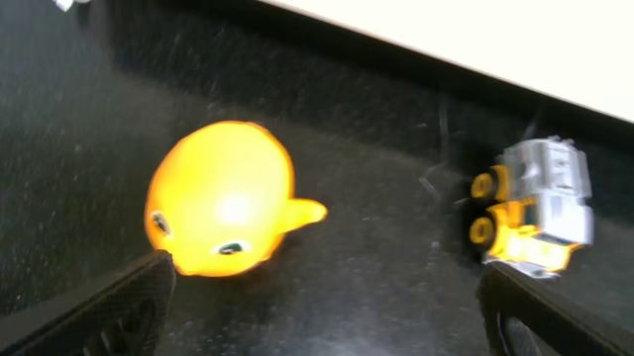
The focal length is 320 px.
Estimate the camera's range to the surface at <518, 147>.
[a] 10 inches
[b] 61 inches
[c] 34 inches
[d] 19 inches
a
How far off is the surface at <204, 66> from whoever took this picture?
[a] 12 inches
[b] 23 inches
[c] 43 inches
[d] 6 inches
a
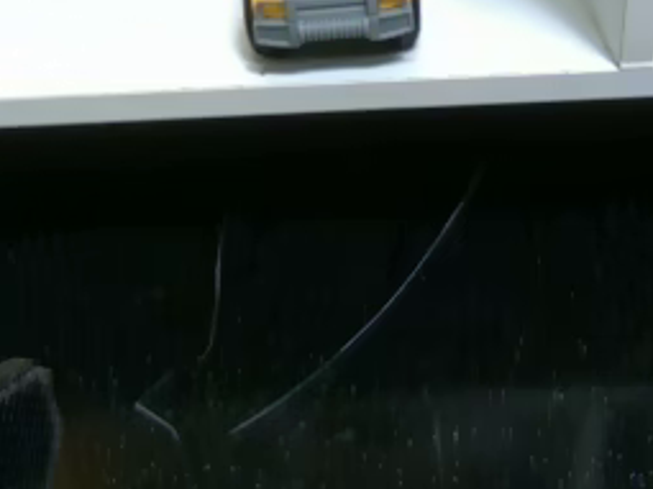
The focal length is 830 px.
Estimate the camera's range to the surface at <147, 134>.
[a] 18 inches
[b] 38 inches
a
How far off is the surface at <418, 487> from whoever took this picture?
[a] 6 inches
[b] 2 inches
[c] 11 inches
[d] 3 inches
c
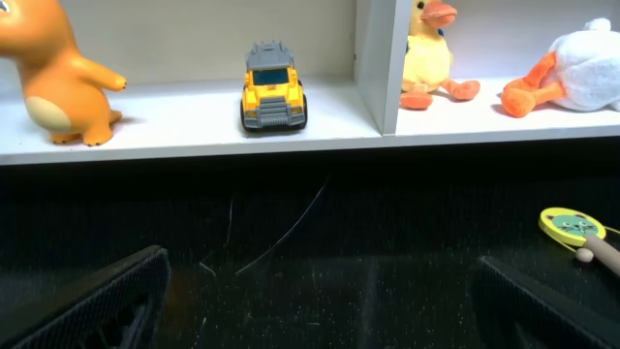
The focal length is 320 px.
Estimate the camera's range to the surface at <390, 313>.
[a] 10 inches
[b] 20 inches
a
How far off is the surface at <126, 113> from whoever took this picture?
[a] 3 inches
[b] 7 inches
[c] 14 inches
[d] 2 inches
c
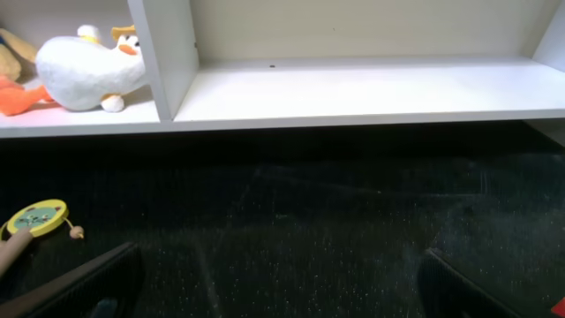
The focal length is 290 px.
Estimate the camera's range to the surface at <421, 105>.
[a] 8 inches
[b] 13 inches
b
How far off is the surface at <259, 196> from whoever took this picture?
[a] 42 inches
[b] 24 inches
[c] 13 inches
c
